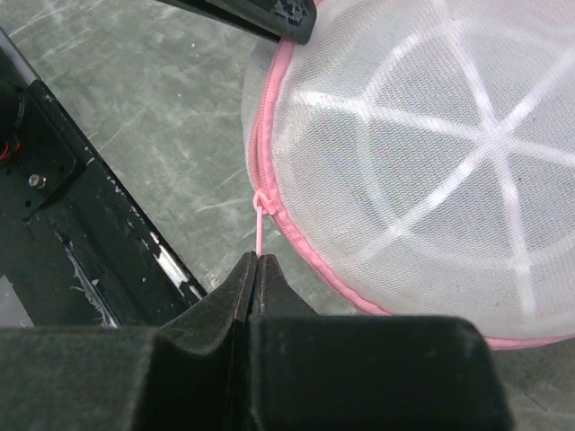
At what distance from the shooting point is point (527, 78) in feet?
0.444

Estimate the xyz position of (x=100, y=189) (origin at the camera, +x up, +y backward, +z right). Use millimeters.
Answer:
(21, -305, -149)

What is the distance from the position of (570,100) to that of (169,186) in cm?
24.3

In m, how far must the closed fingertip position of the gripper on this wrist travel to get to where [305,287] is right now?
0.105

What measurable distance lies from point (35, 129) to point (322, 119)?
0.974 ft

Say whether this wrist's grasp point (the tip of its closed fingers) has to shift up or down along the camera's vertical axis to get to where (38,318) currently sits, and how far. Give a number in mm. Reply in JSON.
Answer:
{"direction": "down", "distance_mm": 60}

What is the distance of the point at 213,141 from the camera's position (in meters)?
0.288

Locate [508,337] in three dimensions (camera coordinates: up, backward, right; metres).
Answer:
(-0.047, -0.152, 0.085)

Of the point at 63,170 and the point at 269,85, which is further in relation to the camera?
the point at 63,170

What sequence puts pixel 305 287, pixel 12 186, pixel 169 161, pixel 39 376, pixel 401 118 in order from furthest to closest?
1. pixel 12 186
2. pixel 169 161
3. pixel 305 287
4. pixel 401 118
5. pixel 39 376

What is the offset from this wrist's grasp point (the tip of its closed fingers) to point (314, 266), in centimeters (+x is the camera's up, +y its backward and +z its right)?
(-0.2, -0.2, 2.1)

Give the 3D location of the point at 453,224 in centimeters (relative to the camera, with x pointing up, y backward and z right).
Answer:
(-0.3, -14.1, 5.9)

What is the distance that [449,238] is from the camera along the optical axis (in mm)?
142

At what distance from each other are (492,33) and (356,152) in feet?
0.205

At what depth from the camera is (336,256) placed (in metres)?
0.149

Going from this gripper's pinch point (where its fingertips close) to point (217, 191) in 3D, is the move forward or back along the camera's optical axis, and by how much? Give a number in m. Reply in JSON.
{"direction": "forward", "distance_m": 0.130}

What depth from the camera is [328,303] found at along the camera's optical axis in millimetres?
242

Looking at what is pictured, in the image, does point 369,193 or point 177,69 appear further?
point 177,69

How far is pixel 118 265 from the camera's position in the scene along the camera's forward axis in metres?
0.285

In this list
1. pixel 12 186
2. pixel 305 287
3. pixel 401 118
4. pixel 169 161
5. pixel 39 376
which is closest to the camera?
pixel 39 376

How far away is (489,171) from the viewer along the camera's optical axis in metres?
0.137

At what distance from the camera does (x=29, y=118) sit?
1.079ft

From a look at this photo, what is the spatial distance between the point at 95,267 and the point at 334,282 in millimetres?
212

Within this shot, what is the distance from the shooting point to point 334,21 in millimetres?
143

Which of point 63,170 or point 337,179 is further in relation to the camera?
point 63,170

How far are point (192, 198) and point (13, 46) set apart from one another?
0.884 ft

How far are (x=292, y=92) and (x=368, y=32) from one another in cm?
3.5
